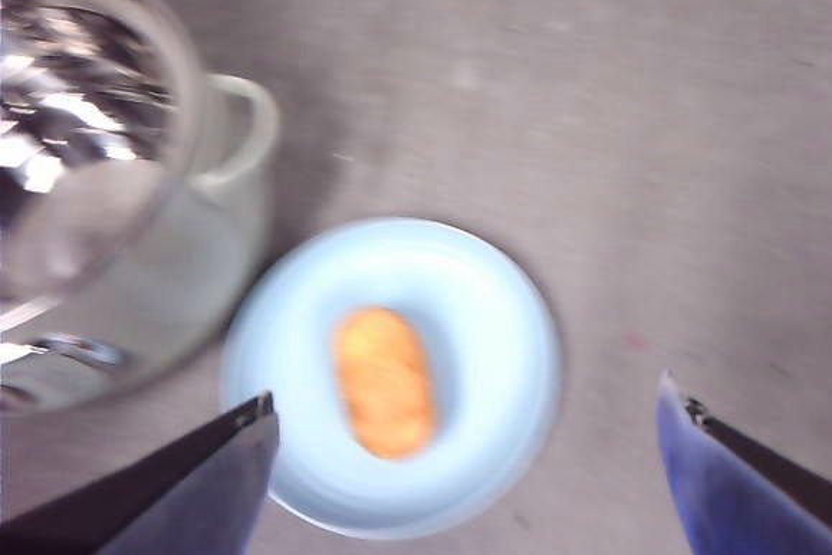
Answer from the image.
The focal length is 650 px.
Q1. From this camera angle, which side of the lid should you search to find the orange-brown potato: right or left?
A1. Right

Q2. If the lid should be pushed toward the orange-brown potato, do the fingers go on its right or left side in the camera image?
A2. Left

